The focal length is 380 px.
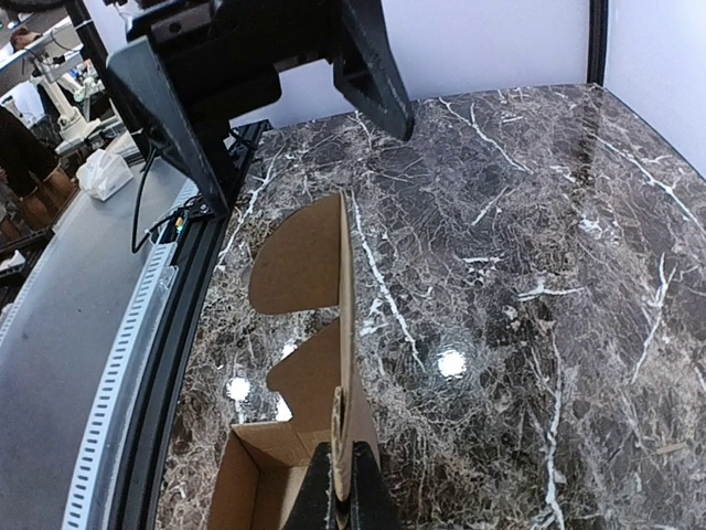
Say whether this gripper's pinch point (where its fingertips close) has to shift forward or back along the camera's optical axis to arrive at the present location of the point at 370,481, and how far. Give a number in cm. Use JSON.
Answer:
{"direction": "back", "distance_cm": 2.1}

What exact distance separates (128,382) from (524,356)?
408 mm

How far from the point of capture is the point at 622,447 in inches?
8.43

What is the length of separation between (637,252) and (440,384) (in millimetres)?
265

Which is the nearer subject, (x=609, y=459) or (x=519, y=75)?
(x=609, y=459)

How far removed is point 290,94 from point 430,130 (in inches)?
11.81

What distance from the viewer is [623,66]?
0.52 m

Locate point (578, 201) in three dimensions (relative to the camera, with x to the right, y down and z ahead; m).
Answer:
(0.287, -0.078, 0.395)

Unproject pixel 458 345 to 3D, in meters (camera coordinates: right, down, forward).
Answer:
(0.102, 0.069, 0.317)

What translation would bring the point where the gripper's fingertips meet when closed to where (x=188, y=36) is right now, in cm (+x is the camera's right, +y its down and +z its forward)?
(-6.9, -15.3, 4.3)

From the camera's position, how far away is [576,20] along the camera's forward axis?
0.55m

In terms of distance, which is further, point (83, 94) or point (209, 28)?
point (83, 94)

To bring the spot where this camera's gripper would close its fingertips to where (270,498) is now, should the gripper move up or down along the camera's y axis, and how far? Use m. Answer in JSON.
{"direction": "down", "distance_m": 0.127}

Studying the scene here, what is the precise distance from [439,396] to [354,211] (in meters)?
0.26

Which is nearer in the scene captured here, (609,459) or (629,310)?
(609,459)

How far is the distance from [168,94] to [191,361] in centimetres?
31.9

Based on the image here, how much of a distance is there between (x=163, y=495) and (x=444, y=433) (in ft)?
0.83

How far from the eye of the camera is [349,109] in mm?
719

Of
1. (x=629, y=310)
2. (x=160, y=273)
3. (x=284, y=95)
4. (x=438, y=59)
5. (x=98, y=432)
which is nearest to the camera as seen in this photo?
(x=629, y=310)

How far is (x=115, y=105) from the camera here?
673 mm

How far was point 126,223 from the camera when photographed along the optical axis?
608mm

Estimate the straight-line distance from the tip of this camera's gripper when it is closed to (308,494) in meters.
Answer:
0.03

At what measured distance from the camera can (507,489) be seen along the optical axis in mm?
225

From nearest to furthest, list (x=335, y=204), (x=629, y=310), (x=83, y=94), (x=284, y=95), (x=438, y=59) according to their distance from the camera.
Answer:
(x=335, y=204), (x=629, y=310), (x=438, y=59), (x=284, y=95), (x=83, y=94)

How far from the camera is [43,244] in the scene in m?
0.67

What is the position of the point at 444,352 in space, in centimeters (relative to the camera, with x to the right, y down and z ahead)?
(8.8, 7.5, 31.6)

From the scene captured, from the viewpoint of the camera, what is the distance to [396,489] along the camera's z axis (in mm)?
247
